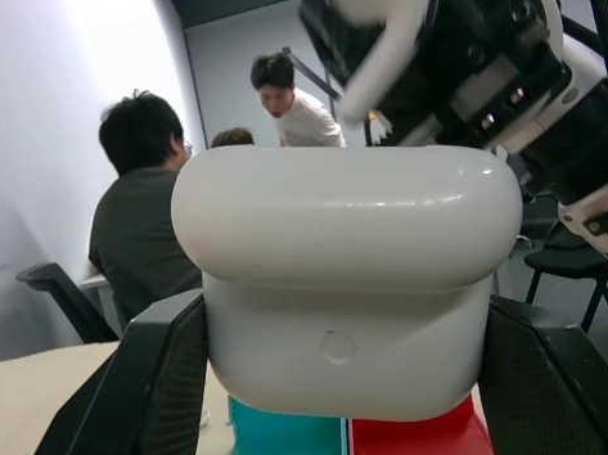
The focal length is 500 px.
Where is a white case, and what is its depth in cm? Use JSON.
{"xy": [345, 288], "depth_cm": 8.0}
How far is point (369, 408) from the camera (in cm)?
9.2
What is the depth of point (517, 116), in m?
0.182
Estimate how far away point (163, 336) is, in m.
0.078
